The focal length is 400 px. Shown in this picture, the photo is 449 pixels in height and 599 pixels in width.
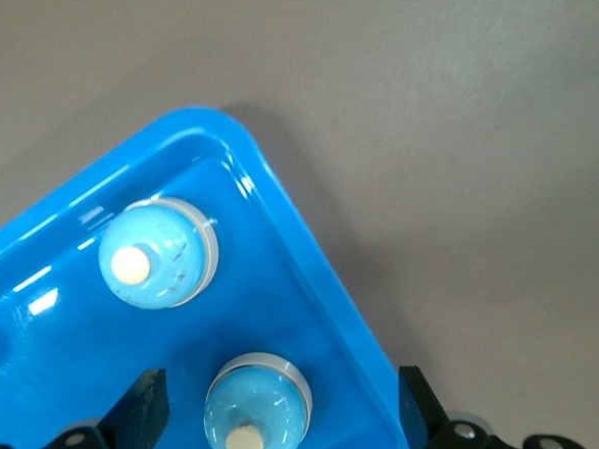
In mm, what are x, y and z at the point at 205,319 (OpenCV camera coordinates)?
(-58, 59, 246)

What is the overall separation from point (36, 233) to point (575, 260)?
301mm

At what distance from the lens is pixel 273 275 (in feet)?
0.778

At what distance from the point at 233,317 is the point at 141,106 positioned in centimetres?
13.9

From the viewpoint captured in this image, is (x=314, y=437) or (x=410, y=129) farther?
(x=314, y=437)

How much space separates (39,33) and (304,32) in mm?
159

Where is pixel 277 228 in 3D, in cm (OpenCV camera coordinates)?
(-1.1, 0.2, 20.2)

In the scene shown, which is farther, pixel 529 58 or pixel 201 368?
pixel 201 368

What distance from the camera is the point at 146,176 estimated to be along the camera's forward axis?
0.722ft

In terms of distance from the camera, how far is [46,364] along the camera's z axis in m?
0.262

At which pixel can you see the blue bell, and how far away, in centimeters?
(256,407), 20.9 centimeters

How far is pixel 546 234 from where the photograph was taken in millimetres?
217

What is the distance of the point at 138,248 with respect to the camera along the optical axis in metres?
0.199

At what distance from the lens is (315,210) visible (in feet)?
0.759

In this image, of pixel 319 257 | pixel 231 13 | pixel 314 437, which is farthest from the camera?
pixel 314 437

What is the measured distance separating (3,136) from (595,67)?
34.5 cm

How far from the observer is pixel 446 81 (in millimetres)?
215

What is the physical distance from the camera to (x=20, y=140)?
0.815 ft
